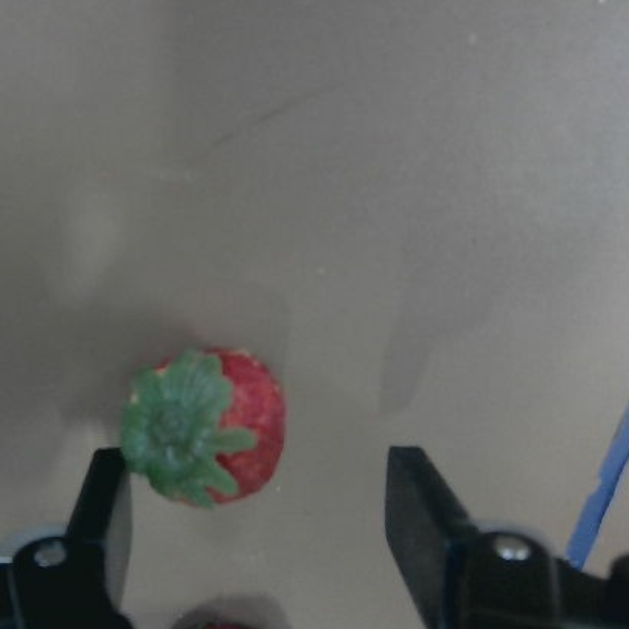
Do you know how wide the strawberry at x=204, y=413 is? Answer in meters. I'd say 0.029 m.
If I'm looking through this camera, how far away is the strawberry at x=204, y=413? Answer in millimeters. Approximately 122 mm.
